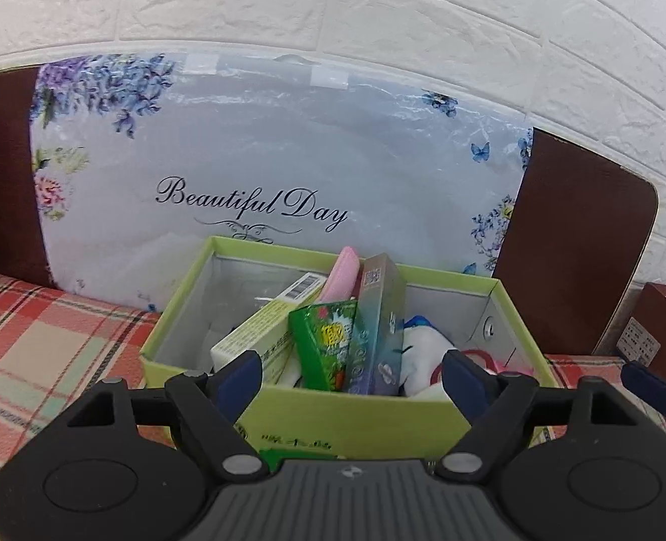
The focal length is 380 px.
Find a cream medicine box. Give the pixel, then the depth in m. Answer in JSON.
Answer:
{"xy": [256, 340], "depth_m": 0.228}

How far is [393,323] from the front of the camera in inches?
10.94

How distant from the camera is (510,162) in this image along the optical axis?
29.5 centimetres

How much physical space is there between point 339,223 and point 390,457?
0.638 ft

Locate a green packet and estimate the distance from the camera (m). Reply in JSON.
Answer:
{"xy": [323, 344], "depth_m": 0.245}

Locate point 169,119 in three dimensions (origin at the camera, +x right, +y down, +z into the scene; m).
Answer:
(-0.139, -0.126, 0.275)

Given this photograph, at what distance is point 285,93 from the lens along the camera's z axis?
0.884 feet

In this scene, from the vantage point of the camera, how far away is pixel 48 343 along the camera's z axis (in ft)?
0.91

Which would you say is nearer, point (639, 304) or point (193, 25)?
point (193, 25)

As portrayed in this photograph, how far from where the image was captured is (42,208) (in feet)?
1.00

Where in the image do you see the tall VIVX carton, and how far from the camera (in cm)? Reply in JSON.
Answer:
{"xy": [379, 327], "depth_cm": 25.9}

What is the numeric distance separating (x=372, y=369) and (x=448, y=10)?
29.7 centimetres

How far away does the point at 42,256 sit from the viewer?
33.5 cm

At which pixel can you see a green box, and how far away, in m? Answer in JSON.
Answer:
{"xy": [346, 415], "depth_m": 0.206}

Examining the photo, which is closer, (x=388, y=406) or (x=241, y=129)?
(x=388, y=406)

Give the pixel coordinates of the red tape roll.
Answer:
(474,354)

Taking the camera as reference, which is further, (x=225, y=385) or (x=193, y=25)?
(x=193, y=25)

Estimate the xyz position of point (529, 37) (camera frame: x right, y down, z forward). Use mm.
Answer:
(178, -214, 259)

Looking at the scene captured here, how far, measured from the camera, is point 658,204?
311 mm

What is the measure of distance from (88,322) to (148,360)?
187 millimetres

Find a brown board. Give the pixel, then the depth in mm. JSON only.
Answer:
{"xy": [577, 246], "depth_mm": 335}

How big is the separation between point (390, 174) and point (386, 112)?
5.3cm

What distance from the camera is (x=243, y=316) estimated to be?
14.21 inches
